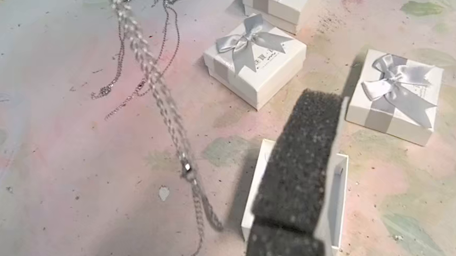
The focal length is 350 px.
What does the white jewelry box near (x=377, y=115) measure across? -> 73 millimeters.
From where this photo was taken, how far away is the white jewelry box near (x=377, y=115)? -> 319 millimeters.
